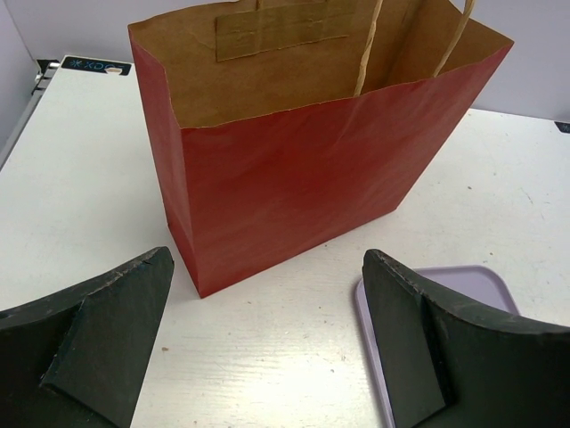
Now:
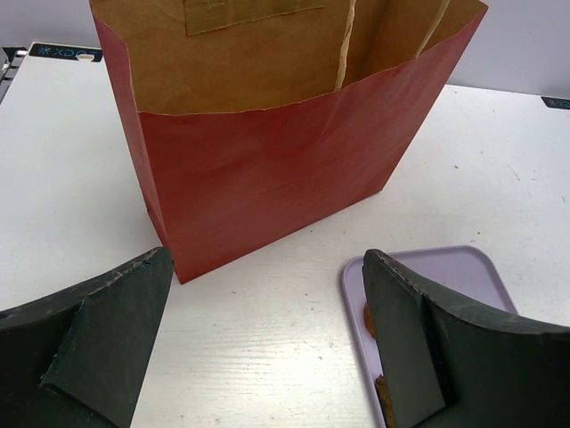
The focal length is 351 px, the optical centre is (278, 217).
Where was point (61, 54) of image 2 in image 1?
[91, 67]
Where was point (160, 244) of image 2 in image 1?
[180, 253]
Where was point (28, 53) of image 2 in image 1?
[60, 65]
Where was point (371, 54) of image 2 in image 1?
[390, 78]
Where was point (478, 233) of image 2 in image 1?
[491, 253]
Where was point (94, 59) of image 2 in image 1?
[122, 72]
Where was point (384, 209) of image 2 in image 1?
[397, 226]
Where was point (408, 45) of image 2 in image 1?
[426, 70]
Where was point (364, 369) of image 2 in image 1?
[376, 384]
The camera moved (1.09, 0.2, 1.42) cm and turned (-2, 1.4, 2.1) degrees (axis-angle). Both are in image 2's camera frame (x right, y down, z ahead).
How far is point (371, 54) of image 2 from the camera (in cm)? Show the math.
In image 1: (390, 78)
Lens distortion: small
Without the rotation = (390, 78) rotated by (2, -1.4, -2.1) degrees = (377, 61)
Disparity in y = 61 - 54 = 7 px, too small to triangulate
Depth ~ 43.4 cm
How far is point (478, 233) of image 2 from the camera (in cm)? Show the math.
In image 1: (491, 253)
Lens distortion: small
Without the rotation = (491, 253) rotated by (2, -1.4, -2.1) degrees = (480, 233)
Disparity in x = 480 - 478 = 2 px, too small to triangulate
Depth ~ 51.4 cm
